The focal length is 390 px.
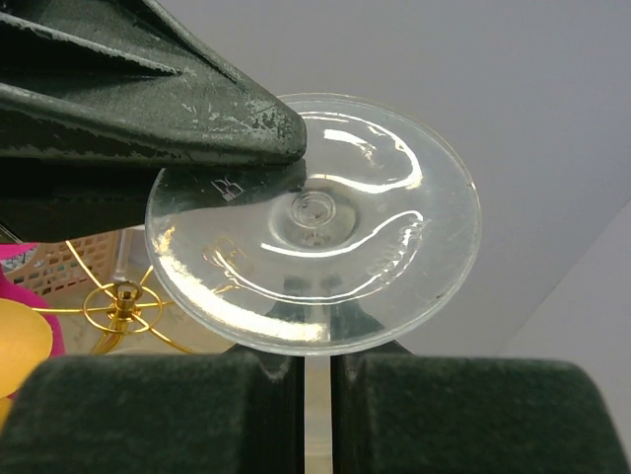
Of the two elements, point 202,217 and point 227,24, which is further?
point 227,24

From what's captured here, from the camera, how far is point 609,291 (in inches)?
20.73

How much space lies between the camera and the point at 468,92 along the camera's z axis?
1.845 ft

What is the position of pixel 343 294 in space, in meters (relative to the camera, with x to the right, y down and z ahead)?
(0.004, 0.010, 0.073)

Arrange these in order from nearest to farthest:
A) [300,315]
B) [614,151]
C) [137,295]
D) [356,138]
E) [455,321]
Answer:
[300,315] < [356,138] < [137,295] < [614,151] < [455,321]

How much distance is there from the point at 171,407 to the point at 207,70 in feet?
0.273

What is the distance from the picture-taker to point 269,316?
0.071 meters

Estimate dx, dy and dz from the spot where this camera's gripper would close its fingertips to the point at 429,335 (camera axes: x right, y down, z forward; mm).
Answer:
(208, 163, 597)

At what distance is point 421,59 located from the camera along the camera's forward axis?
21.97 inches

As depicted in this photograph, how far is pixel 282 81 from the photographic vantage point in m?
0.616

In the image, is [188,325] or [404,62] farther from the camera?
[188,325]

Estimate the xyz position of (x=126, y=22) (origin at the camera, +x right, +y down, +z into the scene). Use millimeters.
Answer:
(-48, -54, 94)

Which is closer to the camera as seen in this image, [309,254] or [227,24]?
[309,254]

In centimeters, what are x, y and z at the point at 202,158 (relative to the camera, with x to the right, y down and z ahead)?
(-2.6, -1.8, 8.3)

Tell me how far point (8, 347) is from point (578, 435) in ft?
0.901

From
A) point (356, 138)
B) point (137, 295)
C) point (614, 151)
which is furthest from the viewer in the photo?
point (614, 151)

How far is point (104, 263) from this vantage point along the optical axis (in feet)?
2.296

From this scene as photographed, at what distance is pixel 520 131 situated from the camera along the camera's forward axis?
0.569 m

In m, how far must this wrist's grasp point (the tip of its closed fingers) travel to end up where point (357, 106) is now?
0.070

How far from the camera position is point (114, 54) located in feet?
0.281

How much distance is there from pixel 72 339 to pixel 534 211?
30.06 inches

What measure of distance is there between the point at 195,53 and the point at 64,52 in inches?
1.08

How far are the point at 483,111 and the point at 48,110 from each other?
1.967 ft

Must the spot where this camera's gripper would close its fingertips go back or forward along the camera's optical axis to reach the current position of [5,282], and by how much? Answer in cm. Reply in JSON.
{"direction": "forward", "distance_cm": 17.5}

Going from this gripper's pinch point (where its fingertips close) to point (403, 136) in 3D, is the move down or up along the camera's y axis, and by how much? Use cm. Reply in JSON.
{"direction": "up", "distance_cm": 4.3}

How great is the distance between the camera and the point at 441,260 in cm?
7.9
